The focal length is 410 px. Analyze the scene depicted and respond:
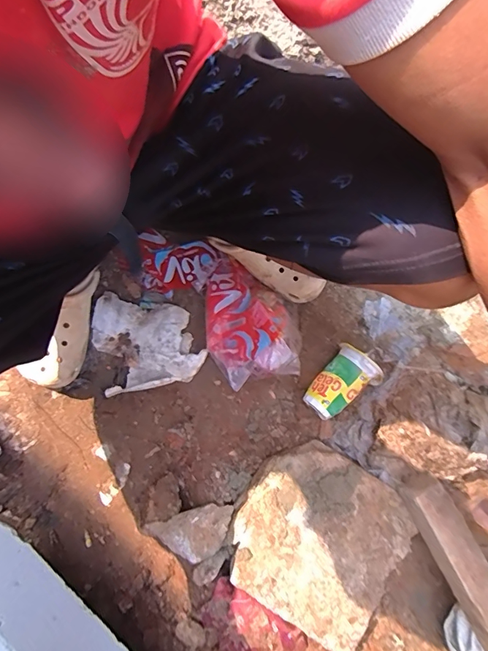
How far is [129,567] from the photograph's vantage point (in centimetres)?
57.4

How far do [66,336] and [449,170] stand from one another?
50.8 centimetres

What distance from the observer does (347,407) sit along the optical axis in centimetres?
59.2

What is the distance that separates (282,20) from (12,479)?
2.433 ft

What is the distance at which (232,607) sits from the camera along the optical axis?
0.520 m

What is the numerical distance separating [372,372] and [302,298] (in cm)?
13.7

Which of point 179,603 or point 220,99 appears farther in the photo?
point 179,603

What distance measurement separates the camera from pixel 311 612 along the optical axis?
51.0cm

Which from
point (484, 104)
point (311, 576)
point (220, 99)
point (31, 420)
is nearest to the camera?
point (484, 104)

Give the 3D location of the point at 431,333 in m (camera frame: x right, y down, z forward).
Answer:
(0.272, 0.010, 0.614)

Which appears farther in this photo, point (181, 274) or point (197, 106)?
point (181, 274)

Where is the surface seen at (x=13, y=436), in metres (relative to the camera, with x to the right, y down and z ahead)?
(-0.319, 0.152, 0.572)

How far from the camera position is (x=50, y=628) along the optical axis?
0.426 m

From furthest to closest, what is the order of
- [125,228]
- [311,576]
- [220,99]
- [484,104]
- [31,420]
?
1. [31,420]
2. [311,576]
3. [125,228]
4. [220,99]
5. [484,104]

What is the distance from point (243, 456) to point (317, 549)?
14.0 centimetres

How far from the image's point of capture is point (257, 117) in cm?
31.4

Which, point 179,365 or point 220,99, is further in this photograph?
point 179,365

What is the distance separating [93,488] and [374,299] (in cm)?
48.4

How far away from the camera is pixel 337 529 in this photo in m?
0.522

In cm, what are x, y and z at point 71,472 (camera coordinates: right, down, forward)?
(-24.2, 20.4, 58.4)

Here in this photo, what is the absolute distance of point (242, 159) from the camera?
321mm

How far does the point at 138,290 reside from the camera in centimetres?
62.6

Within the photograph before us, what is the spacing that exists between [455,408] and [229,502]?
0.321 meters
